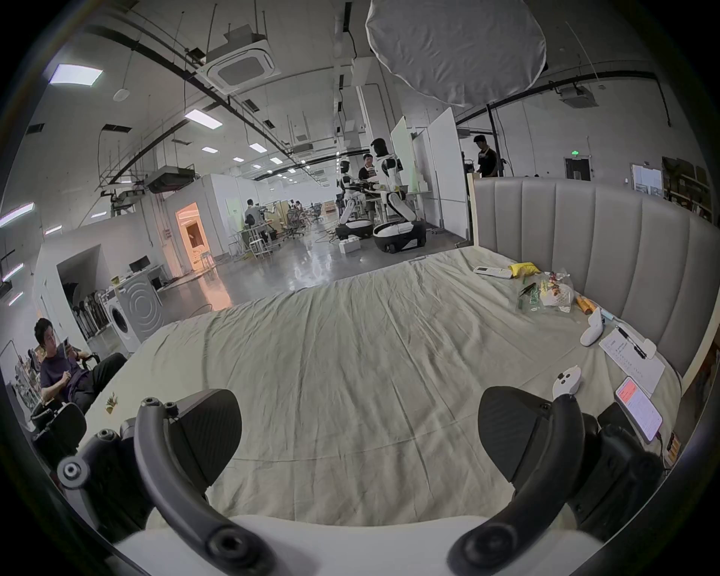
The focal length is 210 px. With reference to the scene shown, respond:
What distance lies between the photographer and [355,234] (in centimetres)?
382.8

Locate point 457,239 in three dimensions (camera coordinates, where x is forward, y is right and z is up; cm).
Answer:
(276.7, 137.9, 69.3)

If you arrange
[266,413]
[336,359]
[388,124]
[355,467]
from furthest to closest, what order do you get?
[388,124] → [336,359] → [266,413] → [355,467]

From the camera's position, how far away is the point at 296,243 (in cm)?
542.5

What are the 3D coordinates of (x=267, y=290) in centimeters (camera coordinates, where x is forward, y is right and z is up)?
(274.8, -126.5, -3.3)

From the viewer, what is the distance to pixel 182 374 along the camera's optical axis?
19.89 inches

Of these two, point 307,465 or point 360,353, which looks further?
point 360,353

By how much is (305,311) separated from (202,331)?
0.516 meters

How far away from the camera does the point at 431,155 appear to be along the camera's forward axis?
113.60 inches

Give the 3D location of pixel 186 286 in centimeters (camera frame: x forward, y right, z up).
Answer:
(438.0, -453.5, 5.5)

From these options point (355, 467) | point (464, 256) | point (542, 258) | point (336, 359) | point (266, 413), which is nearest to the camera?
point (355, 467)

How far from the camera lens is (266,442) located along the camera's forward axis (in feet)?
0.994

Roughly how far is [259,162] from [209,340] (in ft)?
25.809

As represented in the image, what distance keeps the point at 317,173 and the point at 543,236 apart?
23.238 feet

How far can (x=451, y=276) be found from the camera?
30.18 inches

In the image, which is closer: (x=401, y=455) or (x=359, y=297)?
(x=401, y=455)

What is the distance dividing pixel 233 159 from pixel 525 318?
342.52 inches

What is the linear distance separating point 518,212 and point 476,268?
0.287 metres

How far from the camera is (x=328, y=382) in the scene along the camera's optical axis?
1.415ft

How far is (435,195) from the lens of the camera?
3.289 meters

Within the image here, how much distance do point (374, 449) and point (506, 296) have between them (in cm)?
55.4

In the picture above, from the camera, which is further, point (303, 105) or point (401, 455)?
point (303, 105)

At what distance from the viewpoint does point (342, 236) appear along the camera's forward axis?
388.6 cm
